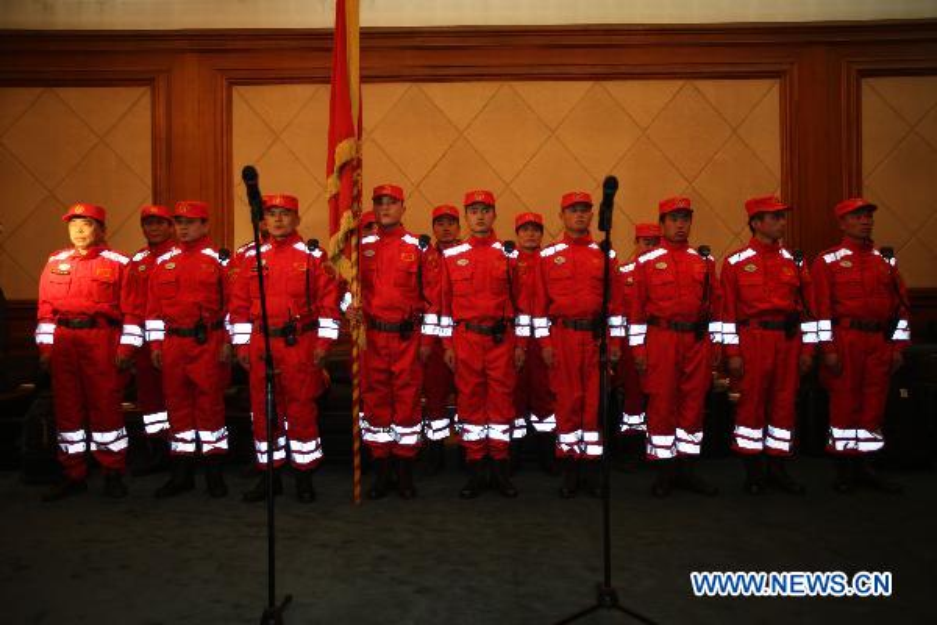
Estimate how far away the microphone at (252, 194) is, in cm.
253.5
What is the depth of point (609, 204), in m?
2.709
